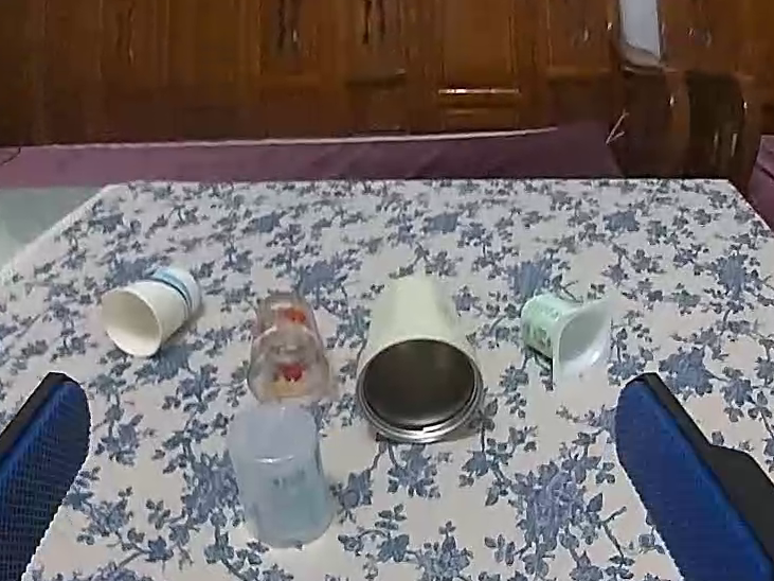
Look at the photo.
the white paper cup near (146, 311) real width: 6.3 centimetres
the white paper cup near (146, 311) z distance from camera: 57.8 centimetres
